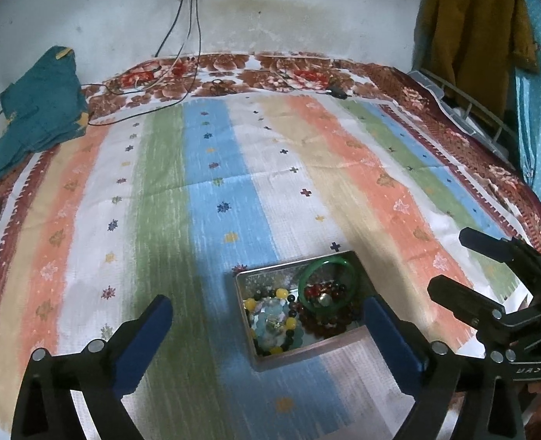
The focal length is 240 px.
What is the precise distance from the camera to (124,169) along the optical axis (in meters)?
0.41

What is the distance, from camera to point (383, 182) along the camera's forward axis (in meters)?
0.46

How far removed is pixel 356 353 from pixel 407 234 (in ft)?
0.79

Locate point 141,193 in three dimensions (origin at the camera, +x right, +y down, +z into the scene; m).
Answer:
(-0.227, -0.049, 0.374)

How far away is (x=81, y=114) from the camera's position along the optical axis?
21.58 inches

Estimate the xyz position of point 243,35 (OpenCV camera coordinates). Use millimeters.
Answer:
(-110, -768, 769)

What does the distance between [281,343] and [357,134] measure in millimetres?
552

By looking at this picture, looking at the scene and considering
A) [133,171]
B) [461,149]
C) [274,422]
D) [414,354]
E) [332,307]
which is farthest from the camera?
[461,149]

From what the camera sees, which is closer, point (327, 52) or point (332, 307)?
point (332, 307)

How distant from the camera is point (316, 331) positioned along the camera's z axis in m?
0.26

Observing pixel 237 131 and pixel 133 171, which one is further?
pixel 237 131

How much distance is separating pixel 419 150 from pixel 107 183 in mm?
817

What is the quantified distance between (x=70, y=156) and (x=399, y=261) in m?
0.76

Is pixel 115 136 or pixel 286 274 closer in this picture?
pixel 286 274

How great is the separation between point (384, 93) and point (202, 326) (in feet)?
3.60

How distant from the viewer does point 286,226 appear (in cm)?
35.8

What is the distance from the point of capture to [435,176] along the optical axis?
520 mm

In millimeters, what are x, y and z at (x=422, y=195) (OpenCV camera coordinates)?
(342, -60, 455)

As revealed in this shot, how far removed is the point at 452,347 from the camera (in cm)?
23.4

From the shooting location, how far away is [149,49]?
26.99 inches

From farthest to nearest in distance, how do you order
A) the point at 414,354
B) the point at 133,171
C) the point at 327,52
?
the point at 327,52 > the point at 133,171 > the point at 414,354

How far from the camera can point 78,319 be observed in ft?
0.71

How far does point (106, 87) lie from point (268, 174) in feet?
2.59
